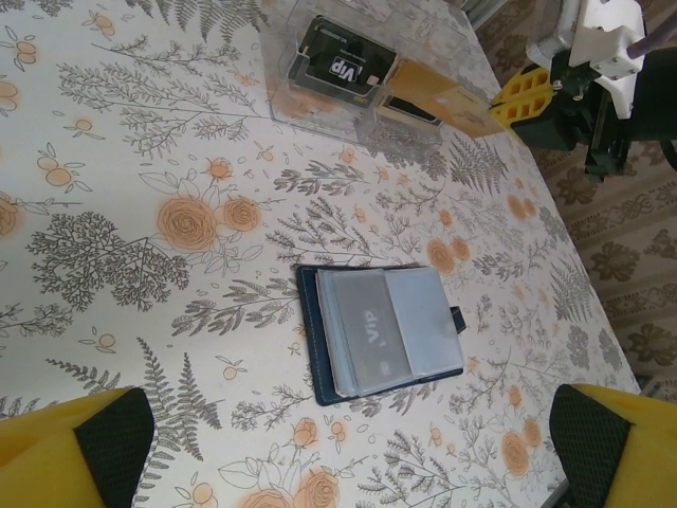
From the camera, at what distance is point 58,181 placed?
24.1 centimetres

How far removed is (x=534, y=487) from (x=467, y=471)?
96 millimetres

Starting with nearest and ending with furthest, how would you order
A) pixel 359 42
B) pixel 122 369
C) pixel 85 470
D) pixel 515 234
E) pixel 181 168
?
pixel 85 470, pixel 122 369, pixel 181 168, pixel 359 42, pixel 515 234

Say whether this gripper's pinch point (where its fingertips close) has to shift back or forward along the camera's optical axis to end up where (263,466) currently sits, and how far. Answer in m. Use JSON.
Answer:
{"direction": "forward", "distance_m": 0.158}

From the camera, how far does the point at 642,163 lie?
24.88 inches

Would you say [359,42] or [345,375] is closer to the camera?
[345,375]

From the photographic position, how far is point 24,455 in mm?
63

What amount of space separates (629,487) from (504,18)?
896 millimetres

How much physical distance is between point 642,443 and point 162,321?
240 mm

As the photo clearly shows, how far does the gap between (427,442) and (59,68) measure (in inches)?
14.96

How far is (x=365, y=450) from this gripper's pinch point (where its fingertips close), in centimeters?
23.0

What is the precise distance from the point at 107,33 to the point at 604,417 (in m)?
0.37

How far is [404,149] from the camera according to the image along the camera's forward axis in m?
0.47

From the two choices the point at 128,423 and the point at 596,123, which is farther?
the point at 596,123

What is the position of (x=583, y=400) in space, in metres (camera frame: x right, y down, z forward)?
(0.048, 0.029, 0.081)

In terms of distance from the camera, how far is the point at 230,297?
0.28 metres

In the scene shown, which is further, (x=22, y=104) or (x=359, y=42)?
(x=359, y=42)

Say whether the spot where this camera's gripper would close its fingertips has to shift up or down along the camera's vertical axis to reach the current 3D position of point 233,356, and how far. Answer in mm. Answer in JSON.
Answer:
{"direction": "down", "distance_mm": 31}

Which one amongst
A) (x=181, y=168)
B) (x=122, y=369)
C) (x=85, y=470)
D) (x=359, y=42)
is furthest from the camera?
(x=359, y=42)

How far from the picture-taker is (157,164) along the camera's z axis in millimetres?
283

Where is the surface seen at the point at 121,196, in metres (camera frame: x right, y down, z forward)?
(-0.141, -0.037, 0.260)

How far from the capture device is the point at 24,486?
0.06m

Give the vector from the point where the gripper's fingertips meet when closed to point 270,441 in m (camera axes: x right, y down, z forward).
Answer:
(-0.047, 0.084, 0.165)

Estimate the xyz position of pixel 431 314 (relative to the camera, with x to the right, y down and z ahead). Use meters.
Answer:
(0.079, 0.054, 0.368)

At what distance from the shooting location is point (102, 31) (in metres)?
0.29

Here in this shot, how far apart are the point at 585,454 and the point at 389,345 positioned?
25.2 cm

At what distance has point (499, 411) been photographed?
400mm
